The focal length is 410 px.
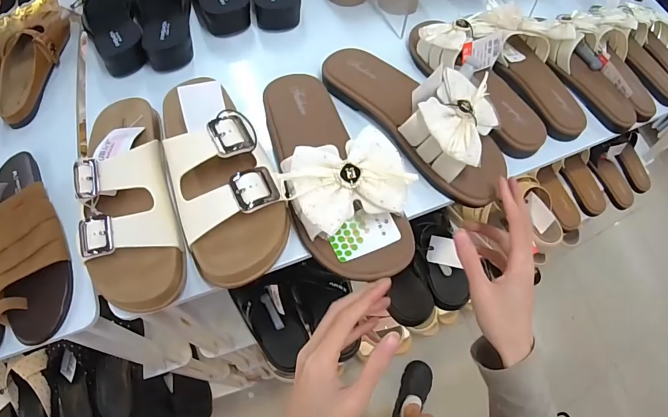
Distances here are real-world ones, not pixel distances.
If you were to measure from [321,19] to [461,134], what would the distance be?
292mm

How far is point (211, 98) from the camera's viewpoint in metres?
0.38

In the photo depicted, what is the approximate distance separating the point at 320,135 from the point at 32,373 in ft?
2.05

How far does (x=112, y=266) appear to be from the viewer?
12.89 inches

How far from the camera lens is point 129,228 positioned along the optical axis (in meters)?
0.32

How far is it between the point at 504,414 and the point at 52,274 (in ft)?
1.58

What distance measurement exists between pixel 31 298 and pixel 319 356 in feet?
0.97

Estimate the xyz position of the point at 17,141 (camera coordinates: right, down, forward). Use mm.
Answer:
(-408, -88, 411)

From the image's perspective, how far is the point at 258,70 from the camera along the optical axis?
18.87 inches

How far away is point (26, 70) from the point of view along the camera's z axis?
0.46 m

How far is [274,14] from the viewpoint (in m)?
0.50

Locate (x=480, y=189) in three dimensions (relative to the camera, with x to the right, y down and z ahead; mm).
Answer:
(147, -19, 395)

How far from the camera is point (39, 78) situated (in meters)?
0.44

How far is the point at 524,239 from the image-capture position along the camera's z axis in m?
0.36

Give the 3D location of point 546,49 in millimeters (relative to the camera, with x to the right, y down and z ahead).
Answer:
(297, -224, 489)

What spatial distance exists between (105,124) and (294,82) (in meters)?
0.22

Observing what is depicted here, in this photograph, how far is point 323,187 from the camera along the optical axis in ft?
1.11

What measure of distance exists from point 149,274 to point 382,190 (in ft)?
0.71
